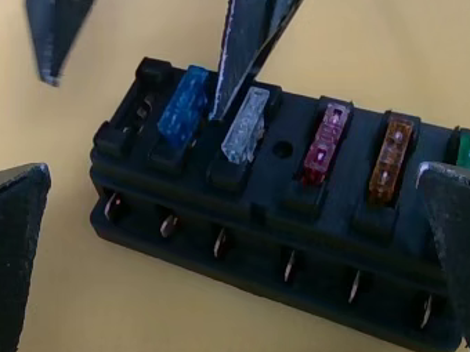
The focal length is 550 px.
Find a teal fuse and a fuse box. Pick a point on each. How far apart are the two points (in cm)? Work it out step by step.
Teal fuse: at (179, 120), depth ≈ 13.0 cm
Fuse box: at (286, 200), depth ≈ 11.9 cm
Difference in the image plane ≈ 2.9 cm
Depth difference = 13.0 - 11.9 = 1.1 cm
Total distance = √(difference in the image plane² + depth difference²) = √(2.9² + 1.1²) = 3.1 cm
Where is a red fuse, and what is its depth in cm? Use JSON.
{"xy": [333, 123], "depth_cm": 12.6}
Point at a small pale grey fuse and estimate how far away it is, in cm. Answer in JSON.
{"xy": [246, 130], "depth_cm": 12.7}
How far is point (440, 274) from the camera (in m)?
0.108
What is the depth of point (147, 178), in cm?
13.1
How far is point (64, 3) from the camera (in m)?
0.142
